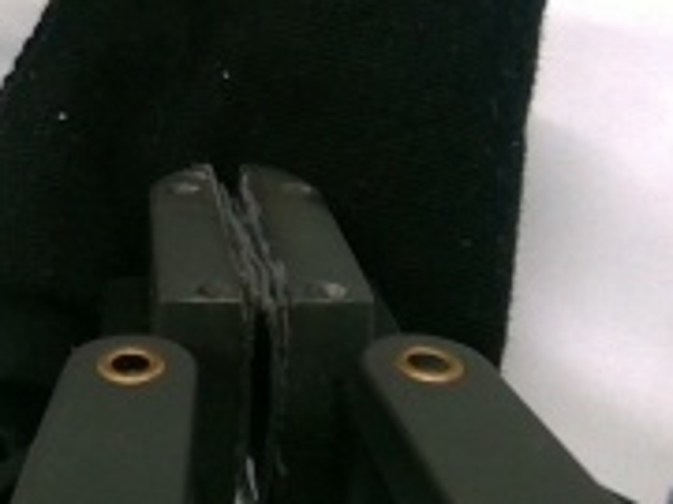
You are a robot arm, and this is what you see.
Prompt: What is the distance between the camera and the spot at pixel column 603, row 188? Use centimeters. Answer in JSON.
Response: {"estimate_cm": 14.2}

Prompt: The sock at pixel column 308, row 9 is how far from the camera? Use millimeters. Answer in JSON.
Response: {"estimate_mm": 112}

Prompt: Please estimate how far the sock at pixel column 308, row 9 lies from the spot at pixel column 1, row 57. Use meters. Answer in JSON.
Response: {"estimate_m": 0.080}

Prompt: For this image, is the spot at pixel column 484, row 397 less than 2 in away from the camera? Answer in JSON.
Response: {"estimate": false}

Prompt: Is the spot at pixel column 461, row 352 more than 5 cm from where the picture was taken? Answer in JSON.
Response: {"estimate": true}

